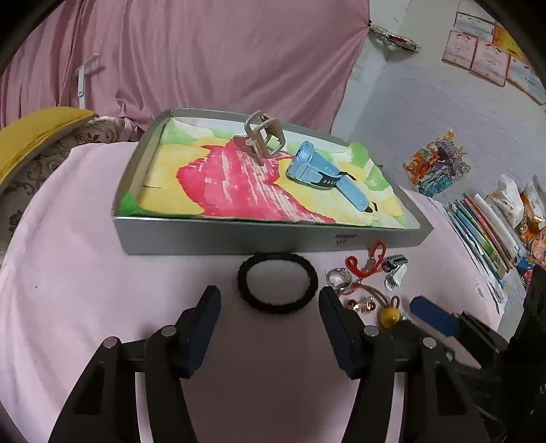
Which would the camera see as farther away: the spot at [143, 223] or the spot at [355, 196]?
The spot at [355, 196] is more distant.
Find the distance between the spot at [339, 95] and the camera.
I'd estimate 101 cm.
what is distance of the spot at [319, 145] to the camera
That's 36 cm.
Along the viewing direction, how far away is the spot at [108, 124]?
About 55 cm from the camera.
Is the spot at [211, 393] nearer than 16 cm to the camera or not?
yes
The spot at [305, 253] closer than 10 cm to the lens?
no
